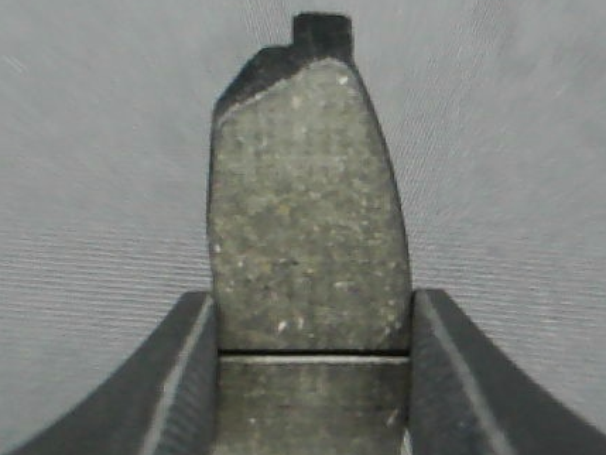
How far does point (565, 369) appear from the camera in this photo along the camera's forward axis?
263 mm

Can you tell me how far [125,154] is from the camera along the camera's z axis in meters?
0.299

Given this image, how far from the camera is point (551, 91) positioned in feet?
0.957

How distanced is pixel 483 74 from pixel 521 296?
9.6cm

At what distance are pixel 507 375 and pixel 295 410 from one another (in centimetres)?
4.3

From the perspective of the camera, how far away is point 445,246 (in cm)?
27.8

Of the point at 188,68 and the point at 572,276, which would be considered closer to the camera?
the point at 572,276

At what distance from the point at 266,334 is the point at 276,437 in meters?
0.018

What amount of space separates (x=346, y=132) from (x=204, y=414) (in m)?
0.049

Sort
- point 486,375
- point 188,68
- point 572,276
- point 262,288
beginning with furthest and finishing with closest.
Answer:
point 188,68, point 572,276, point 262,288, point 486,375

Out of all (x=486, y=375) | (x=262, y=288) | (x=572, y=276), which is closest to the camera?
(x=486, y=375)

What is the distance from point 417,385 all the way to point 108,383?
0.050m

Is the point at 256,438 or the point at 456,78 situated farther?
the point at 456,78

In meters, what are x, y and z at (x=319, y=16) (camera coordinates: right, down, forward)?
(0.004, -0.048, 0.156)

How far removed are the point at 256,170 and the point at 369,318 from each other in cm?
3.1

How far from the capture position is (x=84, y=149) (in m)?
0.301

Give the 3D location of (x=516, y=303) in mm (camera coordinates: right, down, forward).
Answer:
(82, 29, 271)

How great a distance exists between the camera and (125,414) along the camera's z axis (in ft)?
0.265

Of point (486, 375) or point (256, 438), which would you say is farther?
point (256, 438)

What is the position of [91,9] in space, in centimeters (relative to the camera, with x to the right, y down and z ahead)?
(-9.8, -10.1, 31.8)

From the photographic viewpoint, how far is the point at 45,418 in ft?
0.898

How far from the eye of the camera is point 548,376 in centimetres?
26.3

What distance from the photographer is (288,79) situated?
0.114 metres
